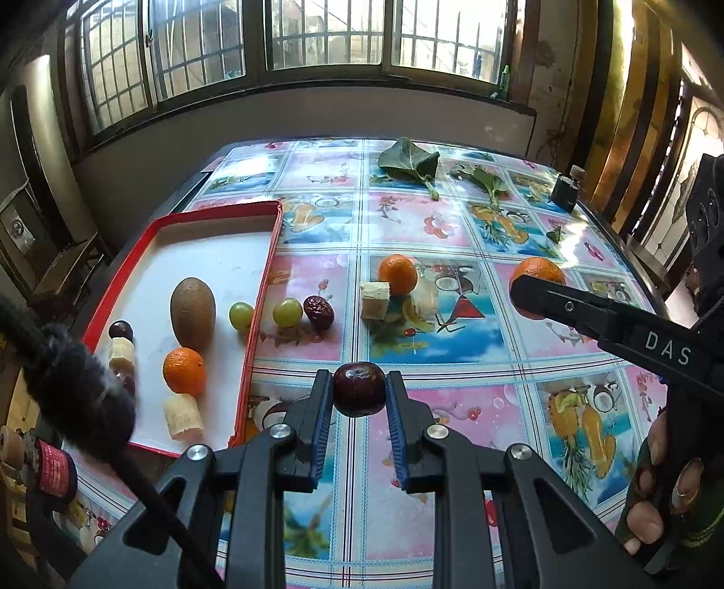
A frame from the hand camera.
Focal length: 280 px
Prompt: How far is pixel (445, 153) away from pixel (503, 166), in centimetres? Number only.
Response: 12.7

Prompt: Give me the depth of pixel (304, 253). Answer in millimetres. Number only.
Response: 291

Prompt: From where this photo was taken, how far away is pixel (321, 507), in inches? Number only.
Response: 5.5

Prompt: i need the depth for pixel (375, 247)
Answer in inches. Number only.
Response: 11.6

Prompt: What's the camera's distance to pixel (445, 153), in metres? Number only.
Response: 0.470

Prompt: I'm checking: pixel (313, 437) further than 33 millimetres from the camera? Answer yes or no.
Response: yes

